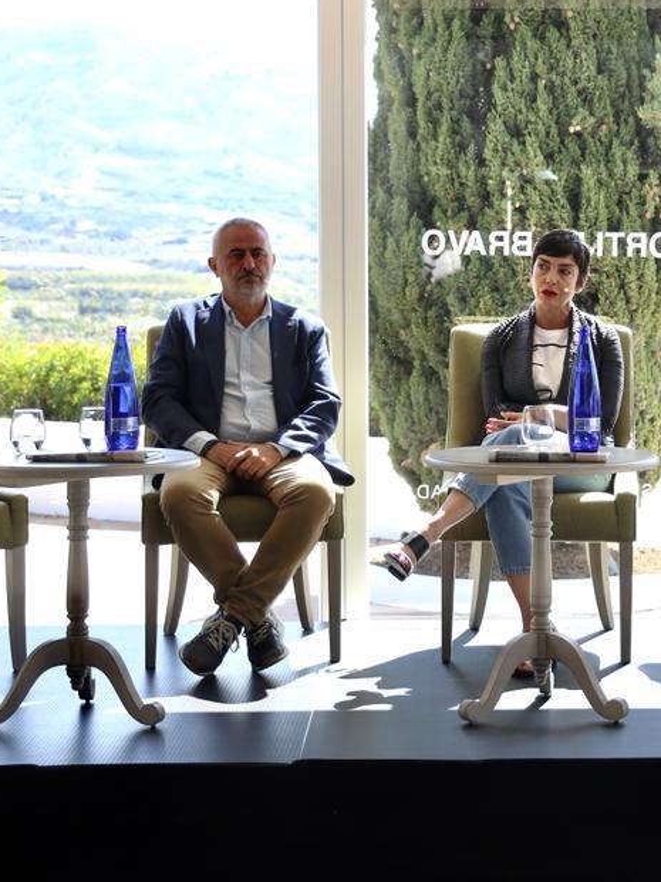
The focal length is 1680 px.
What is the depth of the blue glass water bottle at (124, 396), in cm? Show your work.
Endpoints: (122, 324), (122, 452)
Physical size ≈ 34.2 cm
Size in pixels = 452 - 324 = 128 px
Distance = focal length × physical size / size in pixels = 1680 × 34.2 / 128 = 448.9 cm
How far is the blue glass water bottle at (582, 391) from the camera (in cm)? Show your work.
Endpoints: (585, 314), (584, 454)
Physical size ≈ 38.4 cm
Size in pixels = √((585 - 584)² + (454 - 314)²) = 140 px
Distance = focal length × physical size / size in pixels = 1680 × 38.4 / 140 = 460.8 cm
